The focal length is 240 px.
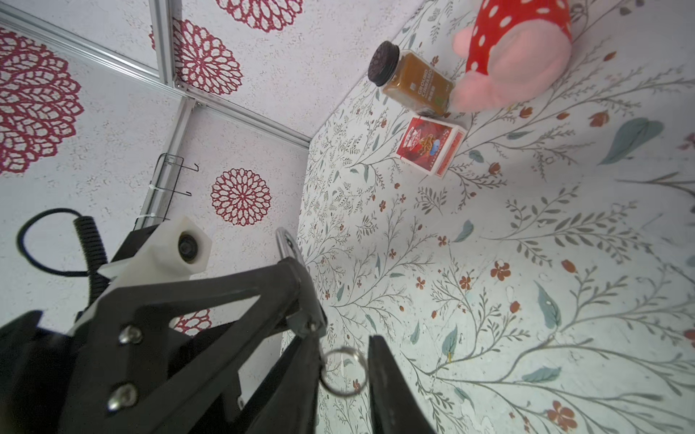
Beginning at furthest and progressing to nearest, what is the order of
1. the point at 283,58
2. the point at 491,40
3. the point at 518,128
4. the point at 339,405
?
the point at 283,58
the point at 339,405
the point at 518,128
the point at 491,40

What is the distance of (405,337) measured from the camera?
0.951 feet

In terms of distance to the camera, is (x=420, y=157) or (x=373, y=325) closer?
(x=420, y=157)

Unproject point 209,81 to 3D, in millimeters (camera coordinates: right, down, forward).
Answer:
(-384, -342, 685)

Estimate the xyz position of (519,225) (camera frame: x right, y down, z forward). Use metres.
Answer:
(0.152, 0.011, 0.212)

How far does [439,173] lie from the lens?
290mm

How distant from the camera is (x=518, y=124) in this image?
232mm

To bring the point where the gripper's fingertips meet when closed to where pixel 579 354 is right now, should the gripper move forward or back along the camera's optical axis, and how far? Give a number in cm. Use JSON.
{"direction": "forward", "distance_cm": 6.8}

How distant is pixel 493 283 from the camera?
0.719 ft

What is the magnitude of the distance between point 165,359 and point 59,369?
31 millimetres

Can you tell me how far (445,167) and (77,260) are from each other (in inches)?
29.63

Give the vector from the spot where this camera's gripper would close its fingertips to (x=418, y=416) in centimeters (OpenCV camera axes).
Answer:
(1.9, -0.4, -3.5)

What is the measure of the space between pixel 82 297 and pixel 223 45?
609 millimetres

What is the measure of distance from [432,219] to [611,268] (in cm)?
15.5

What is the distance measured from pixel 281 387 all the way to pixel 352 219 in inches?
15.54

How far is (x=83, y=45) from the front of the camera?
0.59 metres

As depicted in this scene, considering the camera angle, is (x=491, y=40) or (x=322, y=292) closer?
(x=491, y=40)

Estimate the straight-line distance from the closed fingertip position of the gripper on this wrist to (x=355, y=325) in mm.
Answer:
308

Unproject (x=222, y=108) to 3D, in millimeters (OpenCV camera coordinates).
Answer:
(-375, -293, 741)

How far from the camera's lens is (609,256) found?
16.1 centimetres

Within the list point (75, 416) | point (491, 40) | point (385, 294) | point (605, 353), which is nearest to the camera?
point (75, 416)

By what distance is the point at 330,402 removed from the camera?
38.9cm

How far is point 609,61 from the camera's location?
184 millimetres

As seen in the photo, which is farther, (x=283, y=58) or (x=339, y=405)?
(x=283, y=58)

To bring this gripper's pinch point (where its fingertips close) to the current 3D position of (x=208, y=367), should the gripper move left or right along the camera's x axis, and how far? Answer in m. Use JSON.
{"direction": "left", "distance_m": 0.046}

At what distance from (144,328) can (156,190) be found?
2.124 feet

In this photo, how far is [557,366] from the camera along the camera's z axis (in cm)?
17.0
